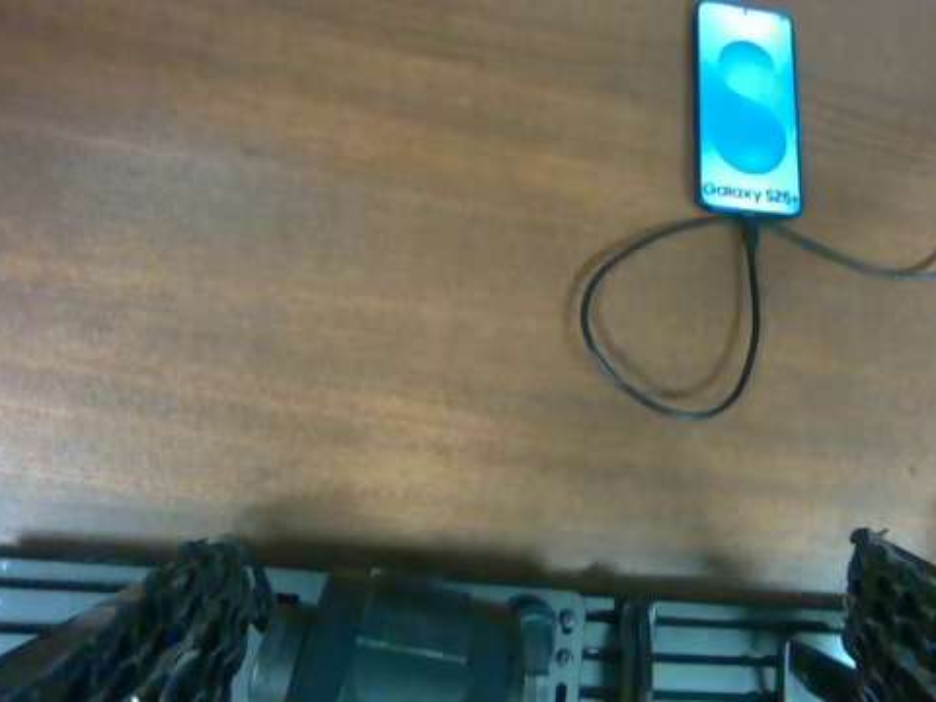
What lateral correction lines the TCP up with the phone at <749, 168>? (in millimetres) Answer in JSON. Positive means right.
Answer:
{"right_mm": 132}
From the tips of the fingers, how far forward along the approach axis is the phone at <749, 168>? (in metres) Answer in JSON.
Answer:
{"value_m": 0.366}
